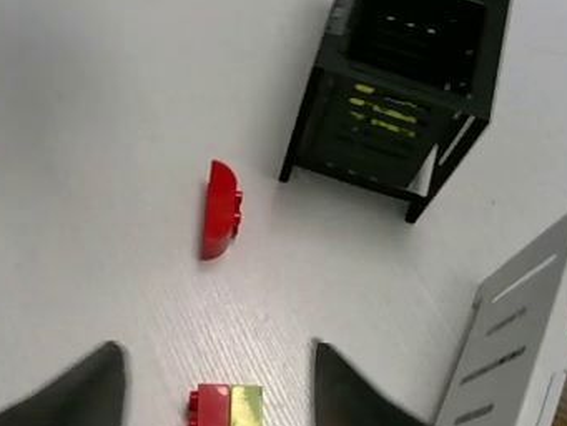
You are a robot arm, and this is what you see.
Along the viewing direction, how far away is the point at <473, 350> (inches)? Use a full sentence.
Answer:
The point at <473, 350> lies at roughly 16.5 in from the camera.
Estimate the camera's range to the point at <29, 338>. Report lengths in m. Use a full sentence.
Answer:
Looking through the camera, the point at <29, 338> is about 0.409 m away.
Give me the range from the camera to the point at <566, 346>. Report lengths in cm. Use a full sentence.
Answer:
The depth of the point at <566, 346> is 32.5 cm.
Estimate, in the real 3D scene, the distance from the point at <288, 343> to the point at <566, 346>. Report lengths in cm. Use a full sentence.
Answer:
Going straight from the point at <288, 343> to the point at <566, 346> covers 17.9 cm.
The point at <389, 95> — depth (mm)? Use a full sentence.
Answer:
In this image, the depth of the point at <389, 95> is roughly 405 mm.
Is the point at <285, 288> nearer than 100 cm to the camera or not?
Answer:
Yes.
